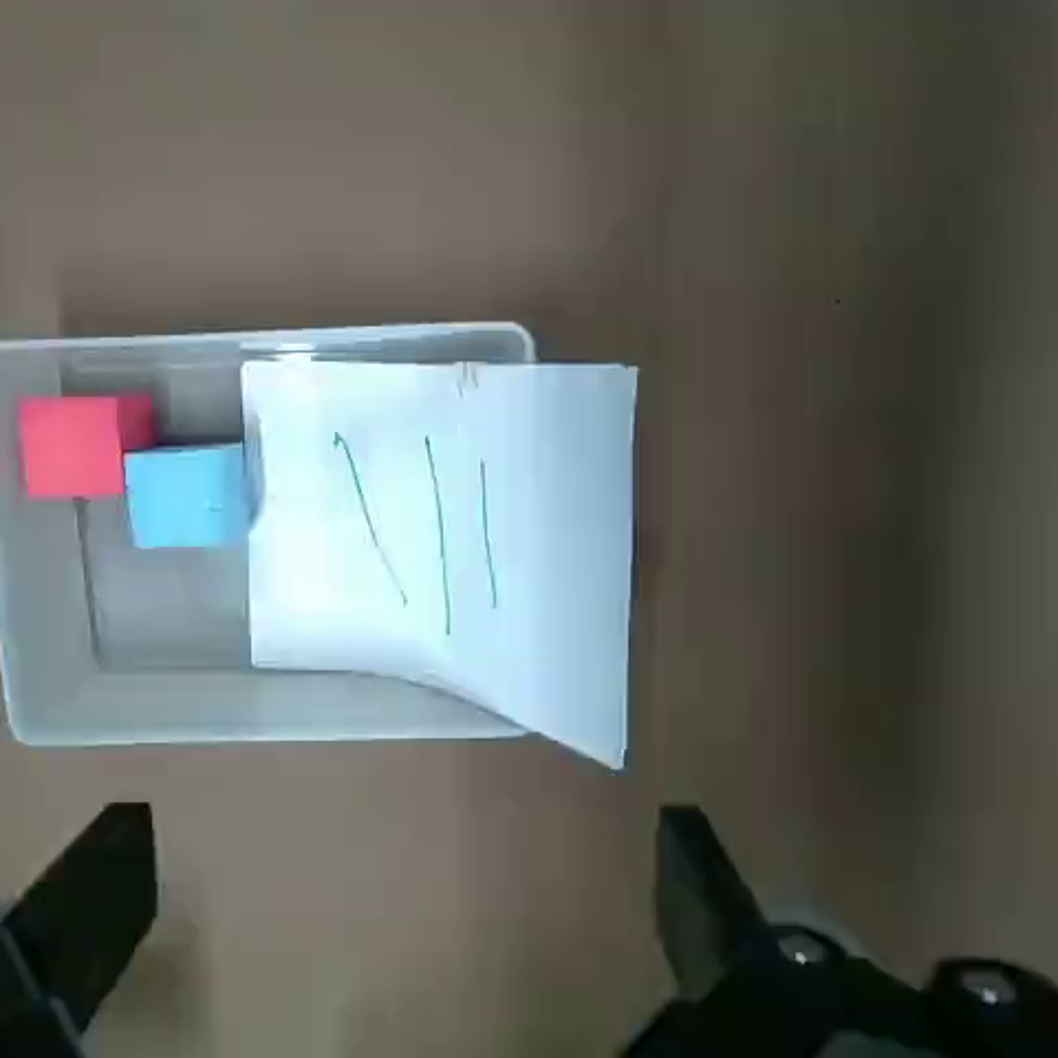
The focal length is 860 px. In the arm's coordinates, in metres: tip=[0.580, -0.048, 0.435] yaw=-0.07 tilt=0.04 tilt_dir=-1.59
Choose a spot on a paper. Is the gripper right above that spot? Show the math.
Paper: pixel (444, 530)
Where the gripper would land: (452, 512)
Offset right in the image: about -0.005 m
Offset up in the image: about -0.014 m
Image right, in the arm's axes = (cos(yaw), sin(yaw)) = (cos(-0.07), sin(-0.07)) = (0.998, -0.070)
Image up, in the arm's axes = (-sin(yaw), cos(yaw)) = (0.070, 0.998)
Move = offset right * image right + offset up * image up = -0.005 * (0.998, -0.070) + (-0.014) * (0.070, 0.998) = (-0.006, -0.014) m
New position = tip + move = (0.580, -0.048) + (-0.006, -0.014) = (0.574, -0.062) m
Length of the move = sqrt((-0.006)^2 + (-0.014)^2) = 0.015 m
Lined up (within 0.02 m)? 0.015 < 0.02, so yes
